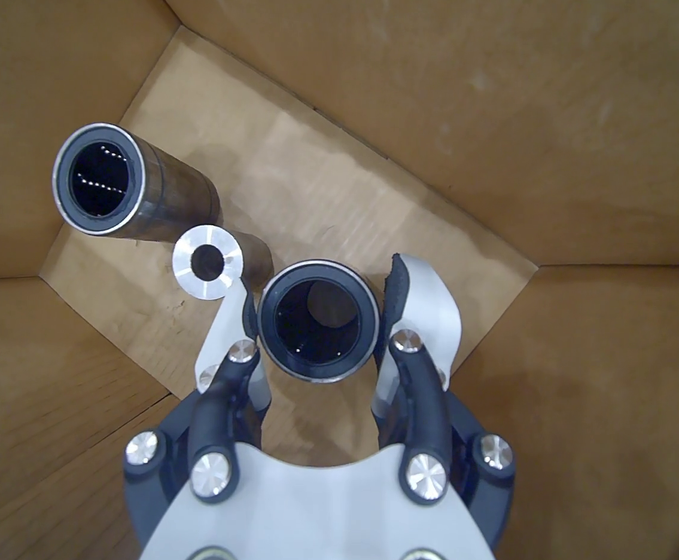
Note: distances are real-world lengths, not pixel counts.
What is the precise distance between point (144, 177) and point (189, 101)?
0.103 m

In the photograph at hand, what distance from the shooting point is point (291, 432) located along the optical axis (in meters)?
0.190

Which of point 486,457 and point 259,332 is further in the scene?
point 259,332

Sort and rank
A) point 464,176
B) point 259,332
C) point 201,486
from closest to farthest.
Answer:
point 201,486, point 259,332, point 464,176

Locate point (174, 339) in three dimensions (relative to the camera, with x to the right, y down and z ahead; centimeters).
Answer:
(-11.7, 4.2, 19.3)

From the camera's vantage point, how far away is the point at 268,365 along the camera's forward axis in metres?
0.189

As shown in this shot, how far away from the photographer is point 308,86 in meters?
0.155

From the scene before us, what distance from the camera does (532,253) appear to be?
161 mm

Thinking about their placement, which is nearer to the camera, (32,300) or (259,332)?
(259,332)

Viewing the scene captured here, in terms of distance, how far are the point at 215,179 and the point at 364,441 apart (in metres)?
0.202

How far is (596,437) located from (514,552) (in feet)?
0.141

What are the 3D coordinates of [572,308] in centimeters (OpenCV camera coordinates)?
(10.6, 1.3, 12.6)

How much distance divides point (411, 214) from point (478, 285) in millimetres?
60

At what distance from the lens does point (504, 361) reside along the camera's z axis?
145 millimetres

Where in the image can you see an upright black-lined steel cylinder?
[317,326]

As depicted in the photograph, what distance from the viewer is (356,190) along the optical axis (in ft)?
0.582

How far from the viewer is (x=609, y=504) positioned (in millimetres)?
66

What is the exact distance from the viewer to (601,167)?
7.8 cm
